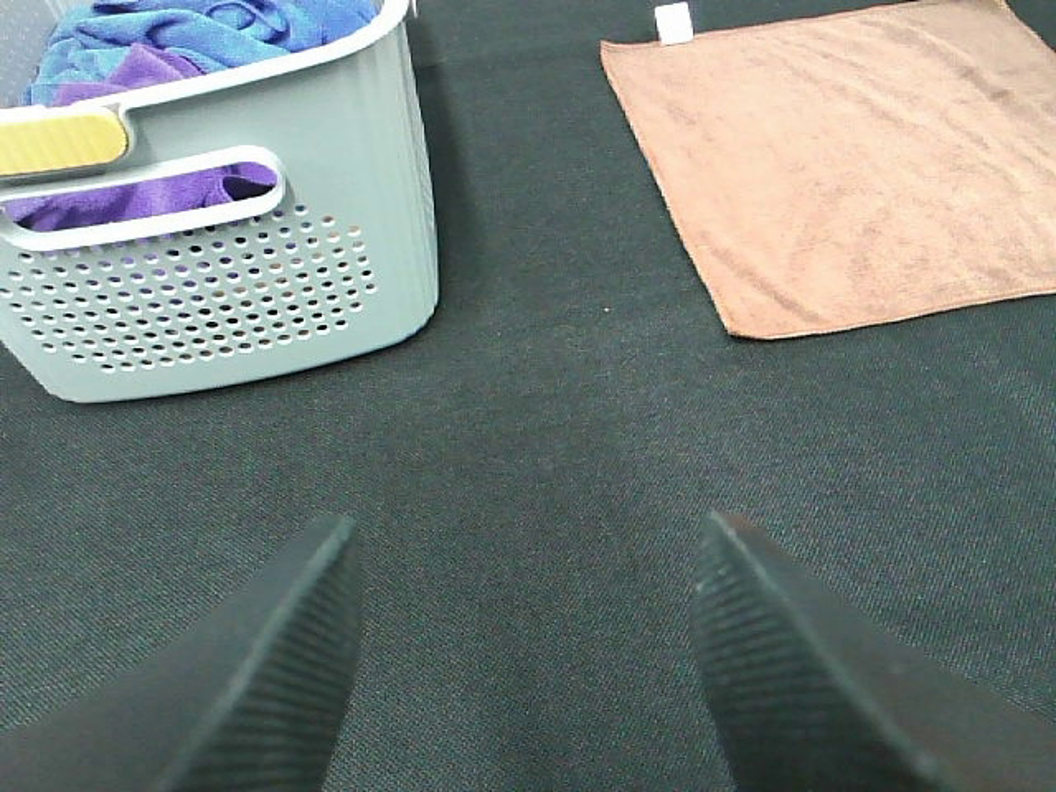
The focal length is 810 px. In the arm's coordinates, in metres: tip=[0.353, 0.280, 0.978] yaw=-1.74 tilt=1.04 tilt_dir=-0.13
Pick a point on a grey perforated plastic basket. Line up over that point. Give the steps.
Grey perforated plastic basket: pixel (309, 273)
Spot straight below the gripper: below the picture
Gap right in the picture ~ -0.116 m
Gap up in the picture ~ 0.237 m
Picture right, in the arm's axes = (cos(yaw), sin(yaw)) = (cos(-1.74), sin(-1.74)) = (-0.168, -0.986)
Picture up, in the arm's axes = (-sin(yaw), cos(yaw)) = (0.986, -0.168)
Move = gap right * picture right + gap up * picture up = -0.116 * (-0.168, -0.986) + 0.237 * (0.986, -0.168) = (0.253, 0.075) m
New position = tip + move = (0.353, 0.280) + (0.253, 0.075) = (0.606, 0.355) m
Distance to move = sqrt(0.253**2 + 0.075**2) = 0.264 m
Lined up already (within 0.02 m)? 0.264 >= 0.02, so no
